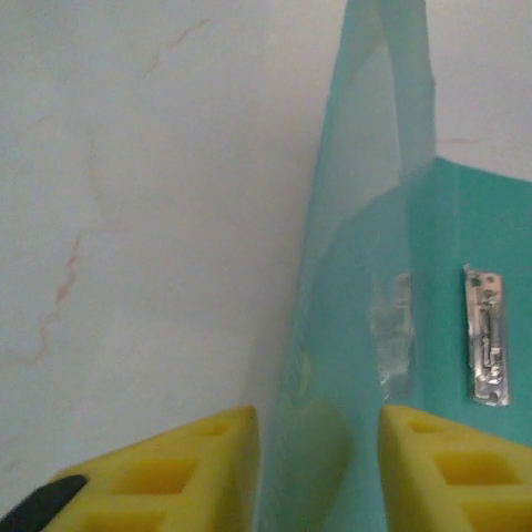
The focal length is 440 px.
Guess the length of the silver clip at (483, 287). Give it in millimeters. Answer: Around 97mm, longest side.
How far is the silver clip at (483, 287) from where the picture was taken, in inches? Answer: I'd say 12.7in.
